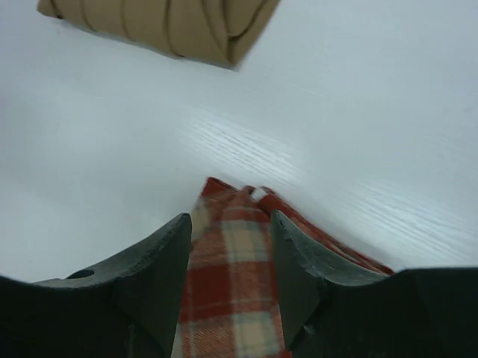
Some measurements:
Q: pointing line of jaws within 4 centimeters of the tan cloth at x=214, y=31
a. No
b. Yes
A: b.
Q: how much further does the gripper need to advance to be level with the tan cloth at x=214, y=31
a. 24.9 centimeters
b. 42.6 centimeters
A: a.
